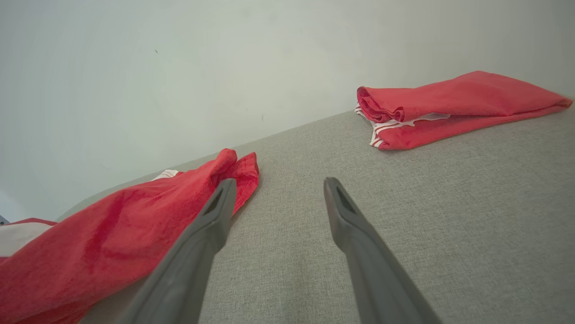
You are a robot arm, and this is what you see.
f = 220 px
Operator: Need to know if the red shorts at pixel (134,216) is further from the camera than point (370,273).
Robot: Yes
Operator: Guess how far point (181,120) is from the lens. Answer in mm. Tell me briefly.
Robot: The z-distance from the camera to point (181,120) is 635mm.
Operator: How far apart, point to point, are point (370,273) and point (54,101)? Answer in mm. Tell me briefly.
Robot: distance from point (370,273) to point (54,101) is roughly 951mm
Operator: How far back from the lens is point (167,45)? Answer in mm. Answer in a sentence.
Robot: Seen from the camera, point (167,45) lies at a depth of 534mm.
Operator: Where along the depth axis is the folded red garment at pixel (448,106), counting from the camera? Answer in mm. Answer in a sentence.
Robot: Seen from the camera, the folded red garment at pixel (448,106) lies at a depth of 246mm.
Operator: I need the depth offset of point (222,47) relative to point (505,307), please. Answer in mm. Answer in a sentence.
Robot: The camera's distance to point (222,47) is greater than its distance to point (505,307) by 409mm.
